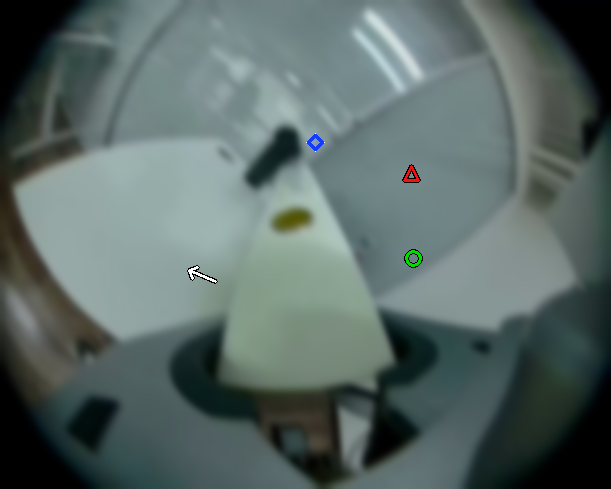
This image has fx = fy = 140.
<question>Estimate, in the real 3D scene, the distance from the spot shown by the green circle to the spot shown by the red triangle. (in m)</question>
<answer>approx. 0.589 m</answer>
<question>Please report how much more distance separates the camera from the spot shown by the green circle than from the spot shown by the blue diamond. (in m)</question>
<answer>approx. 0.364 m</answer>
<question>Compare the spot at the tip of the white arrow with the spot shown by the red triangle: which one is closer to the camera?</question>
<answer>the spot at the tip of the white arrow</answer>
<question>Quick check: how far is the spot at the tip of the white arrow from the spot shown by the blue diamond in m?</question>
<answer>approx. 0.580 m</answer>
